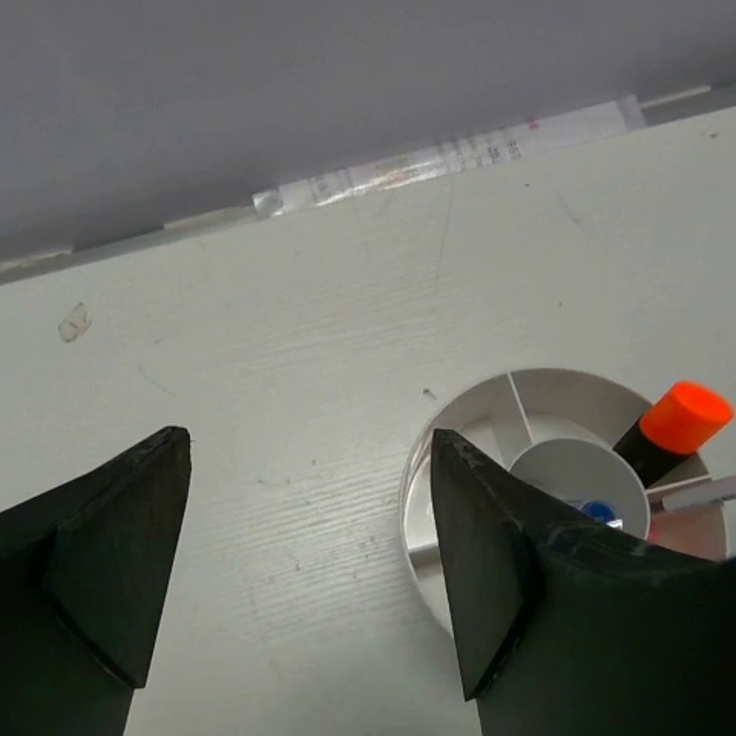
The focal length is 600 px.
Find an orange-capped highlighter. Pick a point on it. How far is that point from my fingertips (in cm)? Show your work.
Where the fingertips would meet: pixel (307, 441), depth ≈ 14.9 cm
Orange-capped highlighter: pixel (686, 417), depth ≈ 25.6 cm
Forward = object depth − fingertip depth = 25.6 − 14.9 = 10.7 cm
Right of the fingertips ≈ 15.9 cm
Down from the fingertips ≈ 0.2 cm
Total distance = √(forward² + right² + down²) = √(10.7² + 15.9² + 0.2²) = 19.2 cm
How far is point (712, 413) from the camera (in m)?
0.25
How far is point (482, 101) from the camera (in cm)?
46.0
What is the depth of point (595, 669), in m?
0.06
